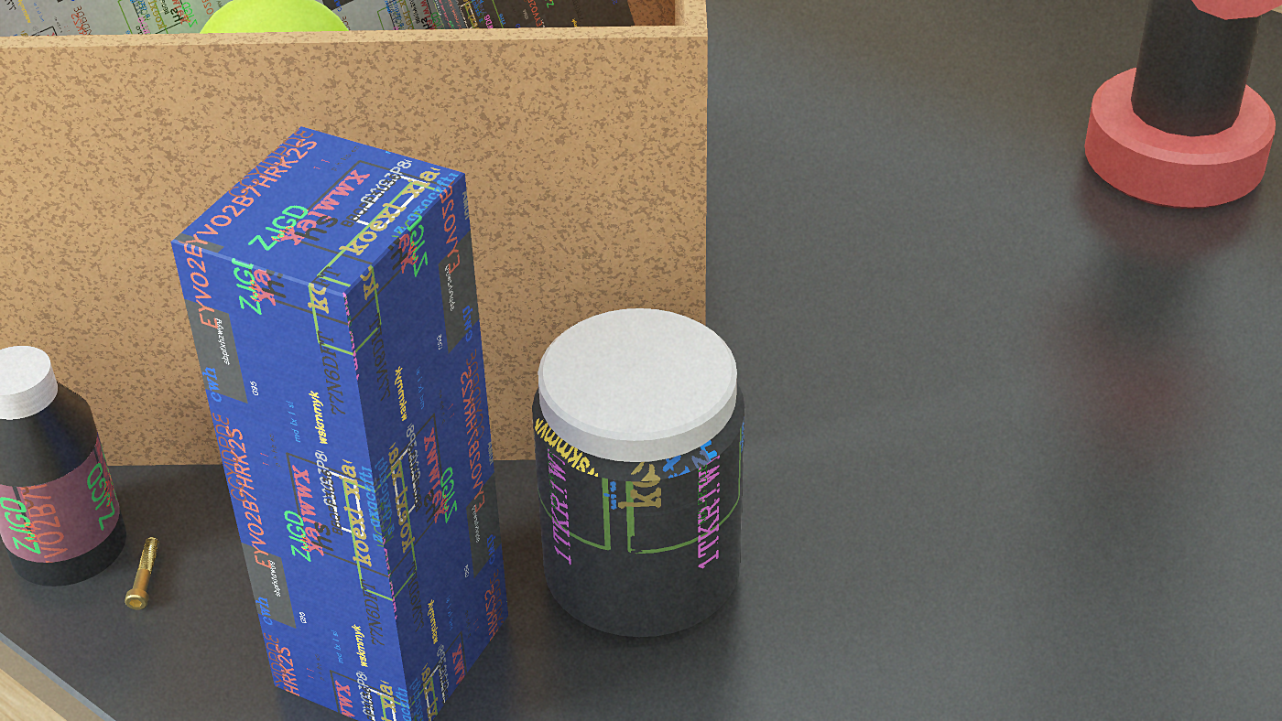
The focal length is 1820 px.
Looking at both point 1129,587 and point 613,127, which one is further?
point 1129,587

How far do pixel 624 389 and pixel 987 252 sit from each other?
316 mm

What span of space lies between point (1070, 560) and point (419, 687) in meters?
0.283

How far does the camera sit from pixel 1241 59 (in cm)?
93.0

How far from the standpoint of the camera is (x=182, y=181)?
0.728 m

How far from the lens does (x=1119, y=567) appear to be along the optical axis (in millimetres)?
774

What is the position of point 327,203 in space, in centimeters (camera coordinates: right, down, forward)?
(-10.3, -5.2, 59.8)

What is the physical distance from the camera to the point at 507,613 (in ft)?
2.483

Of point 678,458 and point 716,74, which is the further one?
point 716,74

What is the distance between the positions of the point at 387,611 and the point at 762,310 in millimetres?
313

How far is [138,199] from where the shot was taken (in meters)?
0.733

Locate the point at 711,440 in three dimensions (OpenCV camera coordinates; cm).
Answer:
(2.7, 3.0, 69.3)

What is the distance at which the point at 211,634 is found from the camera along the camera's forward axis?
0.754 metres

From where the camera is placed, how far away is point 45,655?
29.42 inches

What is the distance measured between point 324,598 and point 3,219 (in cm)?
21.3

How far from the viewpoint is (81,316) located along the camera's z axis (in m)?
0.773

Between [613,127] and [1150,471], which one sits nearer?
[613,127]
